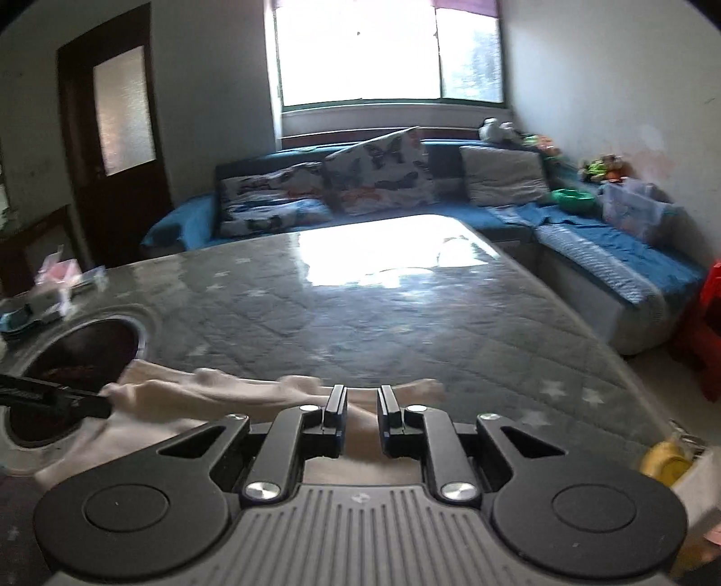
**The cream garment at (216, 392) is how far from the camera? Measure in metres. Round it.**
Approx. 0.2 meters.

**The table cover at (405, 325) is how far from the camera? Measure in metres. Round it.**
Approx. 0.3 meters.

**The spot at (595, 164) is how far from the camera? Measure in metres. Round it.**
Approx. 1.6 meters.

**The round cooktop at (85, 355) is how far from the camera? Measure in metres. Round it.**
Approx. 0.3 meters.

